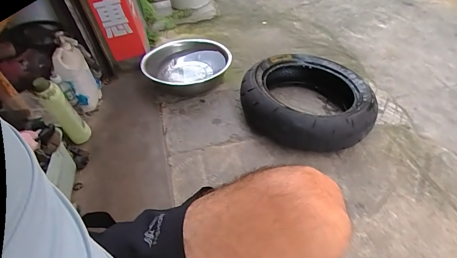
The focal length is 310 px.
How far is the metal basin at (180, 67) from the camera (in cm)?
122.6
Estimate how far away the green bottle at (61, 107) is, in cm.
98.5
